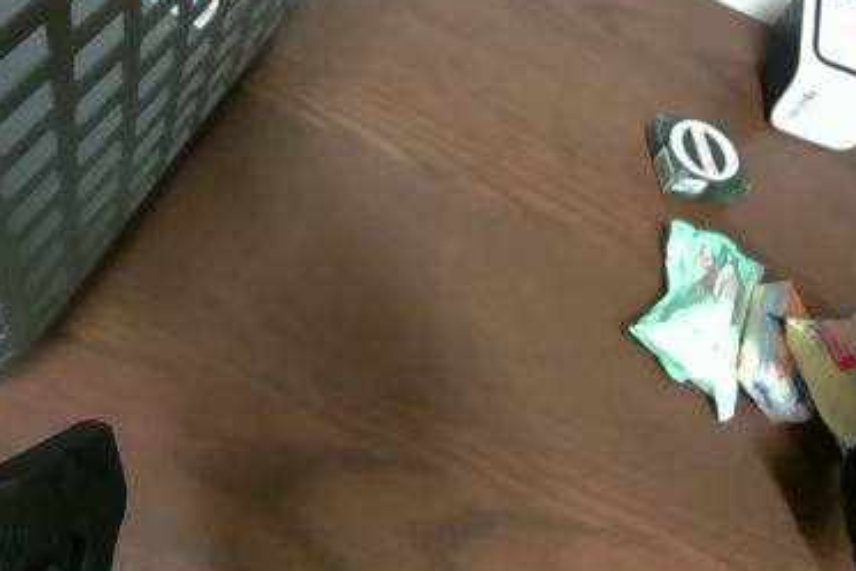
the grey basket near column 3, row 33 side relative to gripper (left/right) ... left
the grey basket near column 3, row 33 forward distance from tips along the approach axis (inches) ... 4.2
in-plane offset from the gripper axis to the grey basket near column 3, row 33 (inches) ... left: 4.5 / up: 1.2
